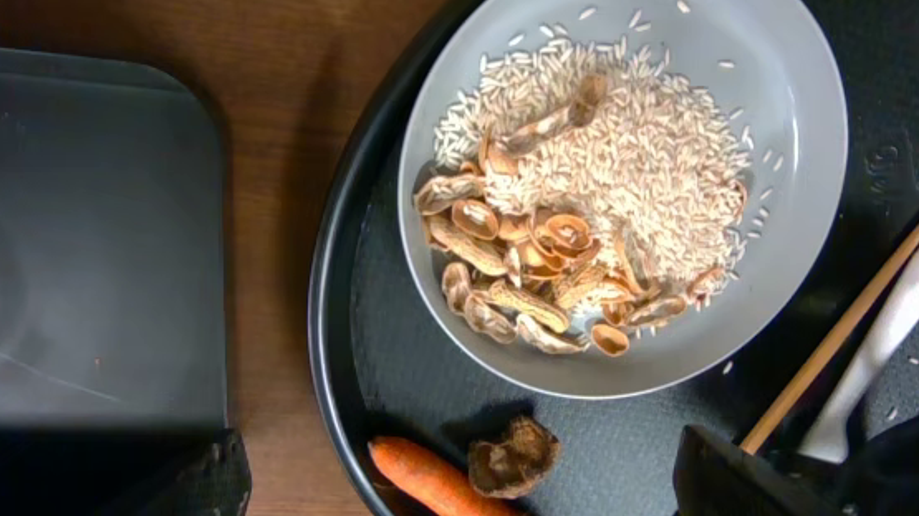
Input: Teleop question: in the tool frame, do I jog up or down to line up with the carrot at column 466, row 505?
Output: Shift down.
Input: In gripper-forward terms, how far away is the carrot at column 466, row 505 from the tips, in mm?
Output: That'd be 102 mm.
